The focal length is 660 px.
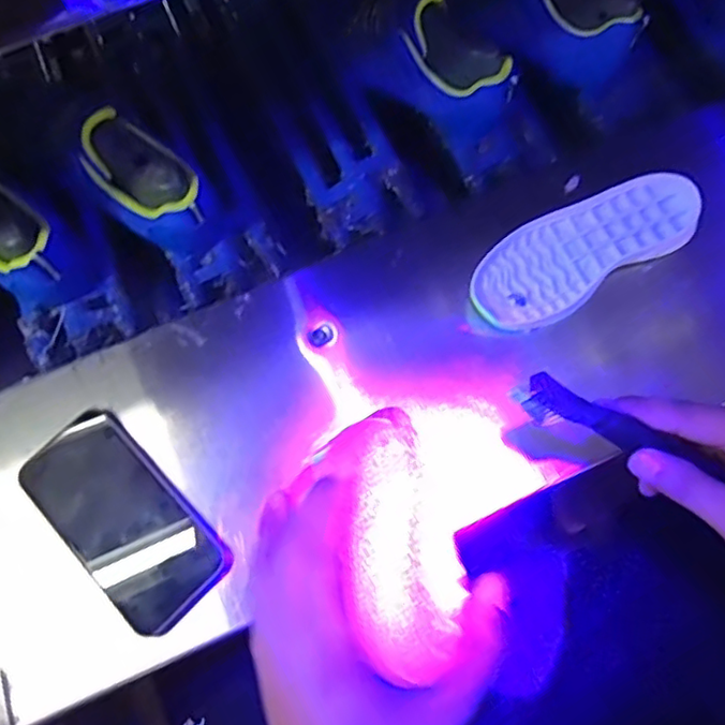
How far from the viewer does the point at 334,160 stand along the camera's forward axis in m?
0.632

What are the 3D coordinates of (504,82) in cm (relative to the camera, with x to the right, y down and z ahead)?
(12.3, -24.3, 55.9)

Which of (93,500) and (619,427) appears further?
(93,500)

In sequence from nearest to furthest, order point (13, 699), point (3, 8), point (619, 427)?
point (619, 427) < point (13, 699) < point (3, 8)

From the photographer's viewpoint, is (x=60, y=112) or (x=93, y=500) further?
(x=60, y=112)

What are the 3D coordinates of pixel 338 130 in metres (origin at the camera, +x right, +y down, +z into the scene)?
(-0.024, -0.229, 0.643)

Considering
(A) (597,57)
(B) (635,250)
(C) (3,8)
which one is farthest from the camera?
(C) (3,8)

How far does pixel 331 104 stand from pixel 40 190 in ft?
0.960

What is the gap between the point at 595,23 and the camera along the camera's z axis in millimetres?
585

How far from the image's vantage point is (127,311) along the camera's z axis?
1.977 ft

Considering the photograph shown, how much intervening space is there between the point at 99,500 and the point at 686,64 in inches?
26.46

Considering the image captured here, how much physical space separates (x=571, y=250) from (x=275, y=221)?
0.890ft

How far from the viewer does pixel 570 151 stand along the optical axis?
0.671m

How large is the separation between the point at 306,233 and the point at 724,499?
1.347 feet

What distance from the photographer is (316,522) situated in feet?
0.995

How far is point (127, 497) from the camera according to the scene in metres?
0.503

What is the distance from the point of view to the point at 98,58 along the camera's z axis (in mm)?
675

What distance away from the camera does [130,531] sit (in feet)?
1.618

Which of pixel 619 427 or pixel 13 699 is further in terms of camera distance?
pixel 13 699

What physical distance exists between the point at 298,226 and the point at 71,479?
29.2cm

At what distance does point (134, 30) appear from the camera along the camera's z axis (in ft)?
2.240

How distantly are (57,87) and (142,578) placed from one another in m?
0.502

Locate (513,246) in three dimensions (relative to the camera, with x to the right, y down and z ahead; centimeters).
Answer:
(12.5, -9.7, 54.4)
